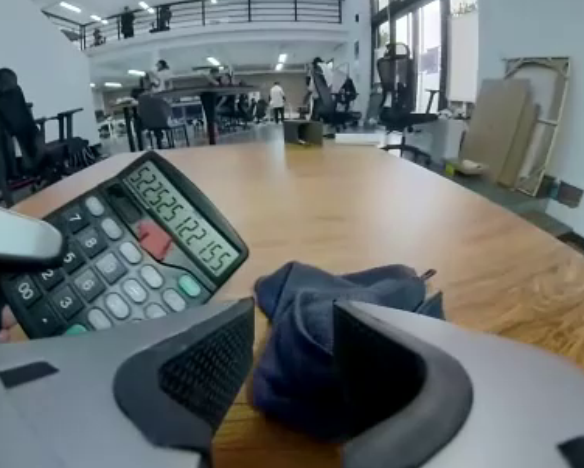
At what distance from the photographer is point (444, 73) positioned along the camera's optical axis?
2545mm

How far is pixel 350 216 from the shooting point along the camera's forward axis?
12.42 inches

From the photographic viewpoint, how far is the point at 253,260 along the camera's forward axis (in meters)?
0.240

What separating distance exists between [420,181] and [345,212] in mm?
230

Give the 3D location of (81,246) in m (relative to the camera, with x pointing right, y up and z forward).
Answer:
(-0.131, -0.013, 0.119)

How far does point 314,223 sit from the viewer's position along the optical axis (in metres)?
0.303

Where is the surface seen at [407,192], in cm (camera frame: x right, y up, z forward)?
(20.8, 7.0, 38.9)

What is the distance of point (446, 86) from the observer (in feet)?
8.555

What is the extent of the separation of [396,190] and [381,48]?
5.492m

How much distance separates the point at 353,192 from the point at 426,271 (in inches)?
8.27

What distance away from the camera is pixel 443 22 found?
217.6 centimetres

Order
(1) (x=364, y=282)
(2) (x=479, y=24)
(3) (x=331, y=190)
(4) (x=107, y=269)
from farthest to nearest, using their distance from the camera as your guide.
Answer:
(2) (x=479, y=24) → (3) (x=331, y=190) → (1) (x=364, y=282) → (4) (x=107, y=269)

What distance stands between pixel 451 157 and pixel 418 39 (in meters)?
2.632

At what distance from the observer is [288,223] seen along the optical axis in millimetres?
306

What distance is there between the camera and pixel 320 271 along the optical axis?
187 millimetres

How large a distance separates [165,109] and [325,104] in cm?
194.1

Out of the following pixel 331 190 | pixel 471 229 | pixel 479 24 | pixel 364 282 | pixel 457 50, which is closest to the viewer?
pixel 364 282

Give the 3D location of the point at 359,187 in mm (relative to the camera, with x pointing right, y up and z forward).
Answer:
(124, 83, 413)

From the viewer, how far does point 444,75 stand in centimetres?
255.3

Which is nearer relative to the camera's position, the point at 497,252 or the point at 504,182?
the point at 497,252

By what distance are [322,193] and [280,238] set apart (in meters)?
0.150

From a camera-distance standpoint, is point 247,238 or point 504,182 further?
point 504,182

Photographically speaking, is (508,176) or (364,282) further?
(508,176)
